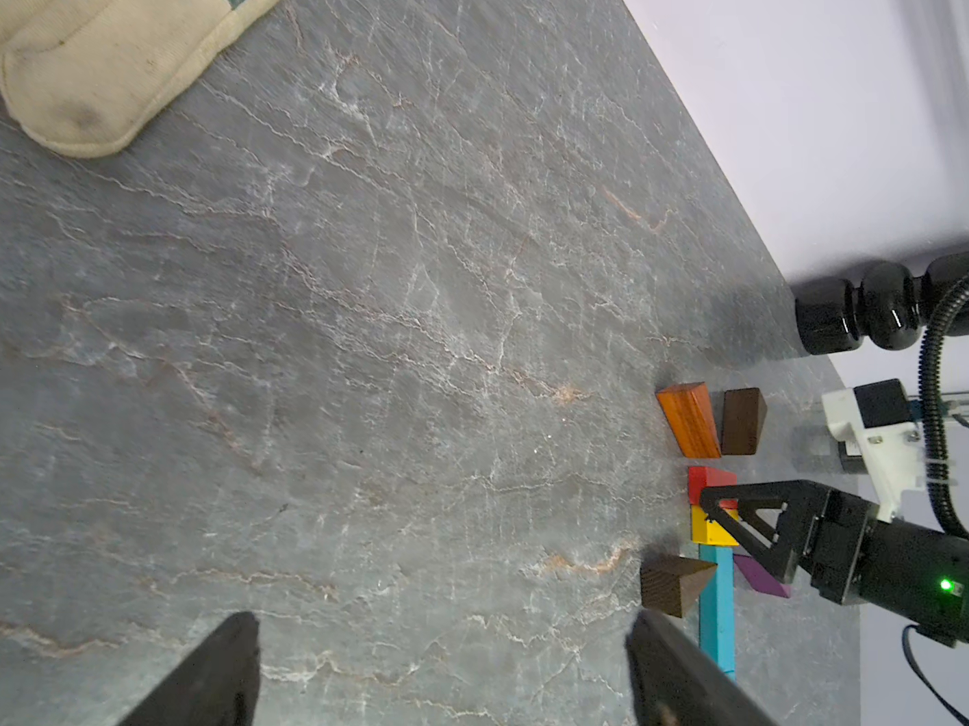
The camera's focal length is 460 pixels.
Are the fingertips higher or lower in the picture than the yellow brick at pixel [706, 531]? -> lower
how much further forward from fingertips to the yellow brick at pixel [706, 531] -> about 22.1 centimeters
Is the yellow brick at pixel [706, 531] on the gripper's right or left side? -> right
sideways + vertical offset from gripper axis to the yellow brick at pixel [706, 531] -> right by 22.1 centimeters, down by 18.9 centimeters
